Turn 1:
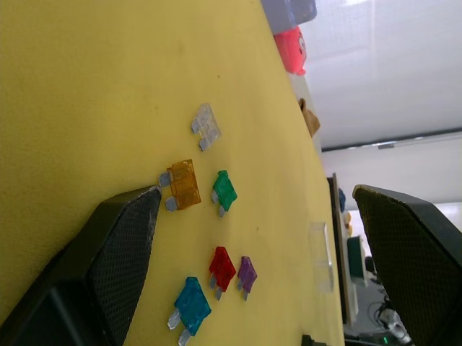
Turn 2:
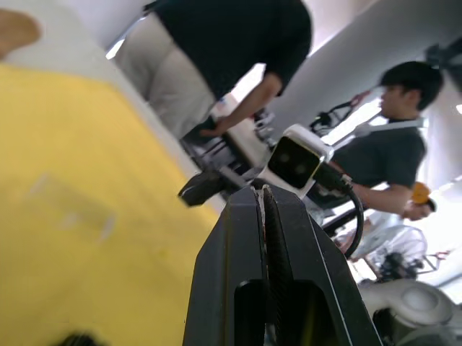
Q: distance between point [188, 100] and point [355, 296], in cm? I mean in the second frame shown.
approx. 112.9 cm
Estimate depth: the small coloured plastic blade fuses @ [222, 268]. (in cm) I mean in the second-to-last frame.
approx. 14.1 cm
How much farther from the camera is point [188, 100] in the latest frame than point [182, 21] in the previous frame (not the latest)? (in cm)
98.1 cm
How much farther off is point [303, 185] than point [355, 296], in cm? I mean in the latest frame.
approx. 20.8 cm
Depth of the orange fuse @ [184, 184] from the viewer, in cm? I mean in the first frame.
approx. 11.5 cm
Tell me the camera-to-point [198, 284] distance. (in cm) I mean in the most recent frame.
approx. 6.0 cm
